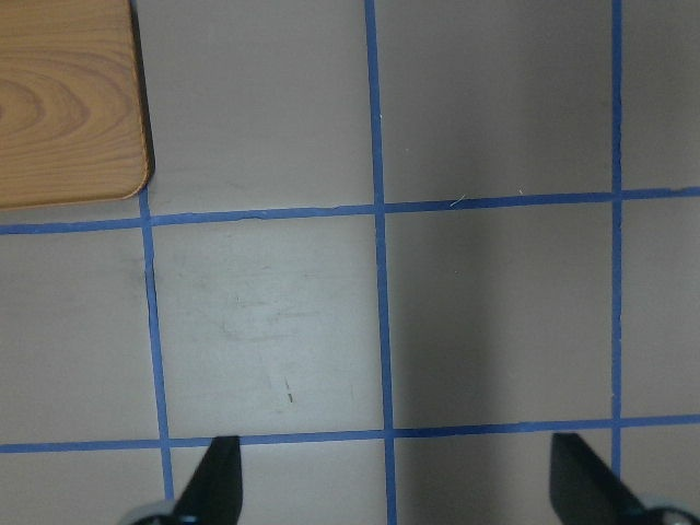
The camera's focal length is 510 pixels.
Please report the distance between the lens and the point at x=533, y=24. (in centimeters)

~49.9 cm

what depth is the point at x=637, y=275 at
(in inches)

~20.5 in

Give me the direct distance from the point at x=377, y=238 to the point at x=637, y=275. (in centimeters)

~27.0 cm

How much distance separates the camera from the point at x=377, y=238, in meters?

~0.522 m

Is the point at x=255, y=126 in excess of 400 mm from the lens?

yes

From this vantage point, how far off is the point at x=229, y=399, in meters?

~0.540 m

